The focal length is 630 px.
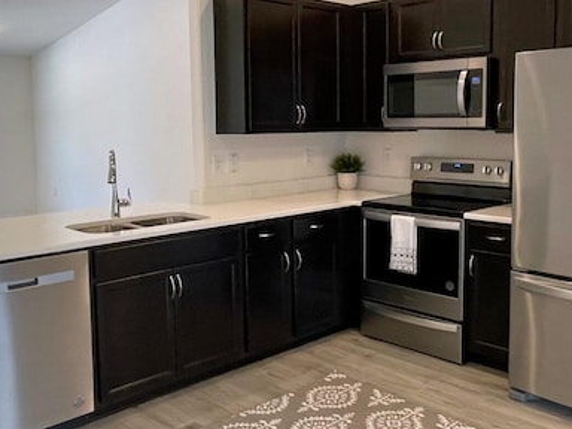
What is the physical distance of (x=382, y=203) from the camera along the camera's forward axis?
3.97 meters

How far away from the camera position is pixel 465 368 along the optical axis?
3622 mm

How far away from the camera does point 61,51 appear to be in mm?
8705

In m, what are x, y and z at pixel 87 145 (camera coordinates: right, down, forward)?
(-2.63, -0.93, 8.43)

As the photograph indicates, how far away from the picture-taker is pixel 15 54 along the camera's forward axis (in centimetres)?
929

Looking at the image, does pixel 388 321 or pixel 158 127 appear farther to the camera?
pixel 158 127

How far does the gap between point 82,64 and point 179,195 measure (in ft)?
8.63

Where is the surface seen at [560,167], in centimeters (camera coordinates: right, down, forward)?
(127, -22, 284)

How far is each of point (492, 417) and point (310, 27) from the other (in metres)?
2.58

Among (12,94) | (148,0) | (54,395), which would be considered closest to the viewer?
(54,395)

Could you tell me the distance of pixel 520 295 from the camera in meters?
3.11

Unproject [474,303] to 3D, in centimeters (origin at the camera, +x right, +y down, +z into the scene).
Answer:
(107, 50, 355)

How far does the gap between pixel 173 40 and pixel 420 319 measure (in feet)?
14.2

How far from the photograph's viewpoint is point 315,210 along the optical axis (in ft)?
12.7

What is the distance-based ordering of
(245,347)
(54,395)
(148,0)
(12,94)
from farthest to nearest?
(12,94), (148,0), (245,347), (54,395)

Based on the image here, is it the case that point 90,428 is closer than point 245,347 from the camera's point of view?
Yes

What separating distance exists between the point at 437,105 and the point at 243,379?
2003mm

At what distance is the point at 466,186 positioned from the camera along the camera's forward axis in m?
4.11

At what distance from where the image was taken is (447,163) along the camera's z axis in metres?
4.19

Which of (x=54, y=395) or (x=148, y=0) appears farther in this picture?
(x=148, y=0)

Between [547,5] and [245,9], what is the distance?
172 centimetres

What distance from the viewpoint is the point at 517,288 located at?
3.11m

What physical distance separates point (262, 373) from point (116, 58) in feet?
17.2
